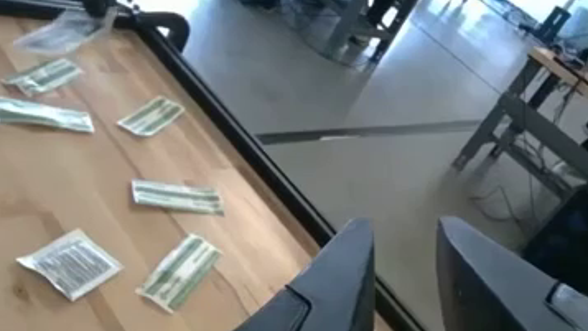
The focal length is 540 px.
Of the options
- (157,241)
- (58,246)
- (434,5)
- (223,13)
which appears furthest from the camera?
(434,5)

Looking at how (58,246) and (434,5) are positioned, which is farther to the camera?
(434,5)

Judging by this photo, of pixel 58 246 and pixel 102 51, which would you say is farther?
pixel 102 51

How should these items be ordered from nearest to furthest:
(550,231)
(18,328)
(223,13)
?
(18,328) < (550,231) < (223,13)

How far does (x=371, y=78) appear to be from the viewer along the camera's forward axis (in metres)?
3.706

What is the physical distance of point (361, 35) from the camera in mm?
3693

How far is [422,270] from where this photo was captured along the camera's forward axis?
2207mm

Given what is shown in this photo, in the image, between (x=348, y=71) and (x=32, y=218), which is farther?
(x=348, y=71)

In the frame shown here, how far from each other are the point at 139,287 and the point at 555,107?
3131mm

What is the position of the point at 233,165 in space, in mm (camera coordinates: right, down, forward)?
(-66, 0, 618)

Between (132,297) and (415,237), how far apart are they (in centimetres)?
207.0

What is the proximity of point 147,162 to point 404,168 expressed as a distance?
7.899 feet

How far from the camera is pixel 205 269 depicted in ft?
1.573

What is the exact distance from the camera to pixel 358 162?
2.680m

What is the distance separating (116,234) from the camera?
46.7 cm

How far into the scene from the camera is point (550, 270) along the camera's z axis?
2.604 m

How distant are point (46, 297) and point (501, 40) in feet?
14.945

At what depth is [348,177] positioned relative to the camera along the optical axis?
99.20 inches

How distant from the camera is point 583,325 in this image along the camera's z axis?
6.0 cm

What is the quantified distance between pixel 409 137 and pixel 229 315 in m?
2.883

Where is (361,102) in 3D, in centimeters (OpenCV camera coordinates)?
(42.3, -38.7, 329.1)

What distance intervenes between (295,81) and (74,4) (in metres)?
2.408

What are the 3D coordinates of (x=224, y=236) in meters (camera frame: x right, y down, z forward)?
(-0.063, 0.066, 0.522)
